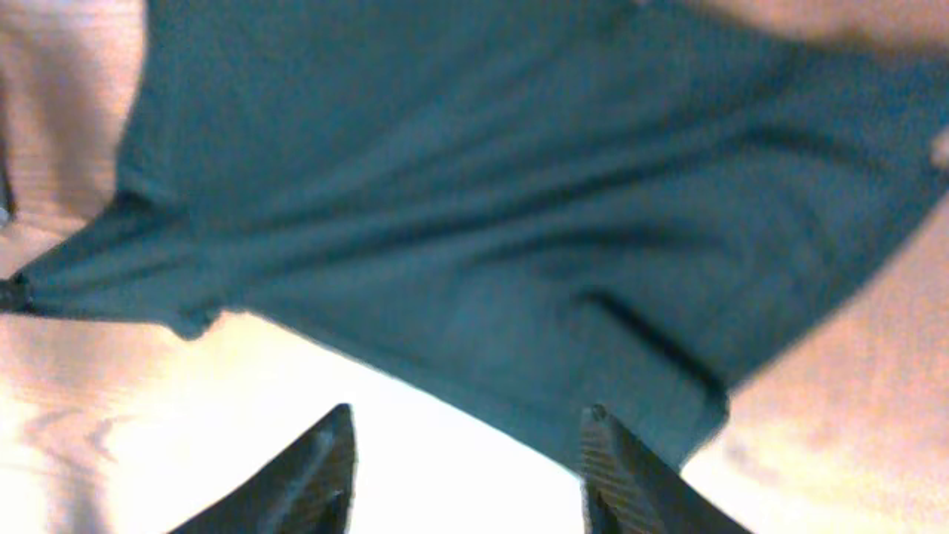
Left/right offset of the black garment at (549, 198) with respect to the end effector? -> That's 6 centimetres right.
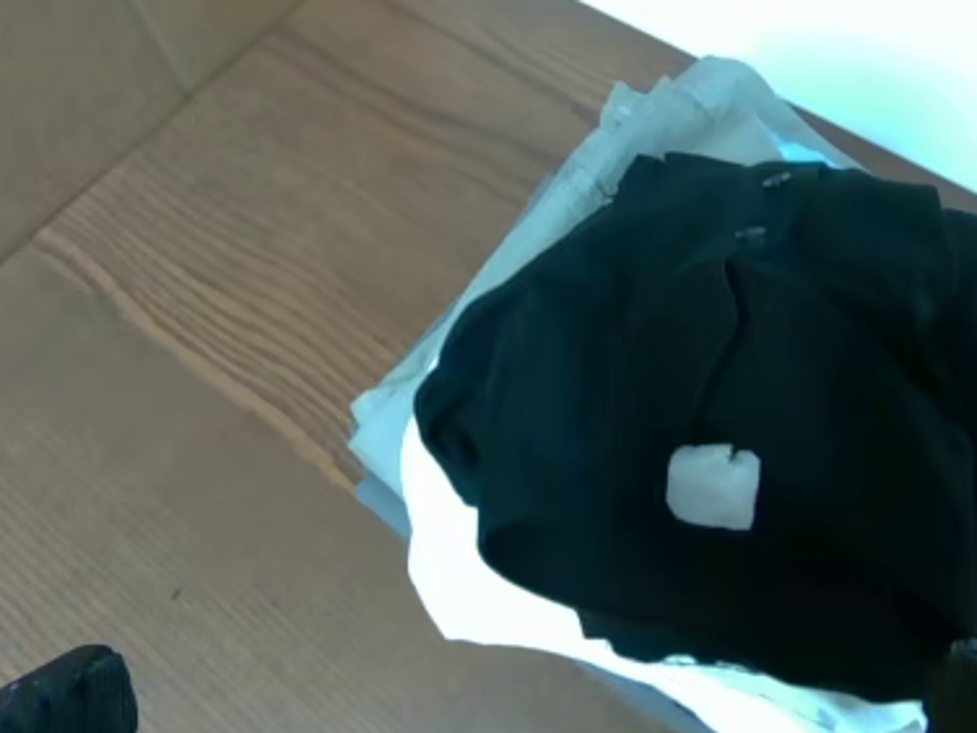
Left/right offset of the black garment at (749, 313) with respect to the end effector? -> That's 7 centimetres right.
